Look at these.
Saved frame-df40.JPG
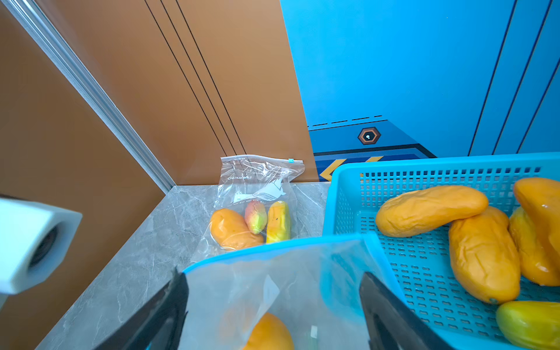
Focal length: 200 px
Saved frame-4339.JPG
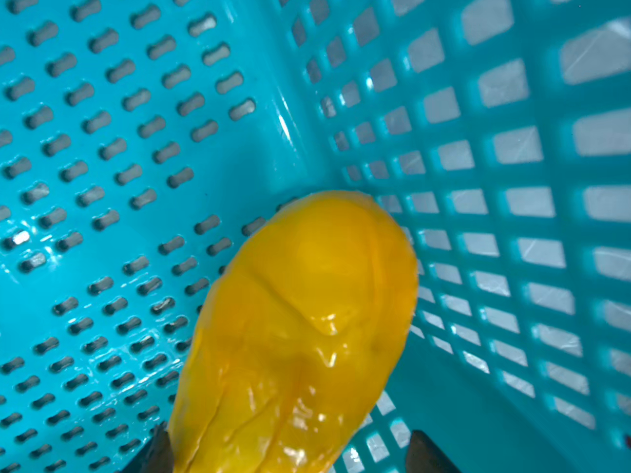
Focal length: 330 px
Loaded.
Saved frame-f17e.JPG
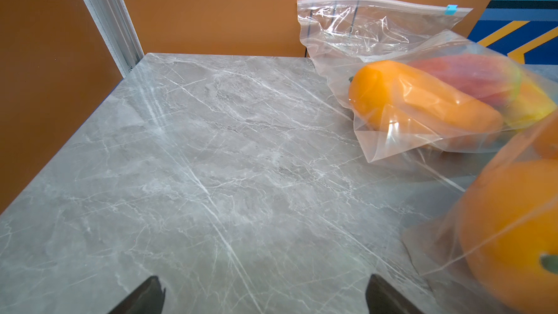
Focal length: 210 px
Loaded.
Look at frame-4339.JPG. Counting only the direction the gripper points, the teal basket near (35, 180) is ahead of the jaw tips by 2 inches.
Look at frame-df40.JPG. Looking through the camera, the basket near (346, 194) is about 16 inches away.
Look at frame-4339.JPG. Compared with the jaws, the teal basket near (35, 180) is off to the left.
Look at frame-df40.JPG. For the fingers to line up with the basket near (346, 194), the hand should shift 6 inches right.
